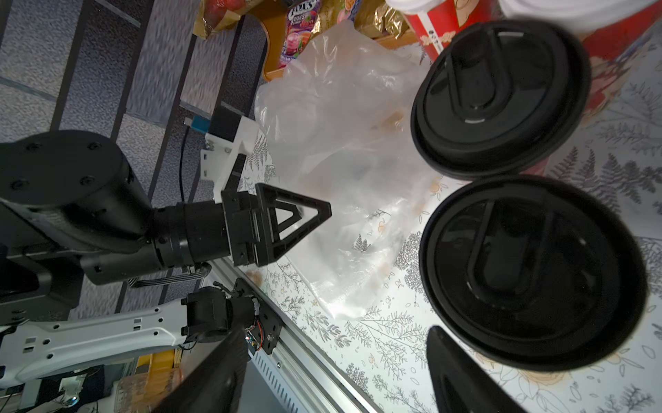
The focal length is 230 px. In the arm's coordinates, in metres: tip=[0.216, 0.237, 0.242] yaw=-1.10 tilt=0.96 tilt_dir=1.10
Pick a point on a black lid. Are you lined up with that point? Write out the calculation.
Black lid: pixel (530, 272)
Where the gripper would land if lowered straight down: (466, 298)
Error right in the picture ~ 0.065 m
Error up in the picture ~ 0.026 m
Picture right, in the arm's axes = (cos(yaw), sin(yaw)) = (cos(-1.10), sin(-1.10)) = (0.454, -0.891)
Picture up, in the arm's axes = (-sin(yaw), cos(yaw)) = (0.891, 0.454)
Move = error right * picture right + error up * picture up = 0.065 * (0.454, -0.891) + 0.026 * (0.891, 0.454) = (0.053, -0.046) m
New position = tip + move = (0.216, 0.237) + (0.053, -0.046) = (0.269, 0.191) m
Length of the move = sqrt(0.053**2 + (-0.046)**2) = 0.070 m
Lined up (within 0.02 m)? 0.070 >= 0.02, so no
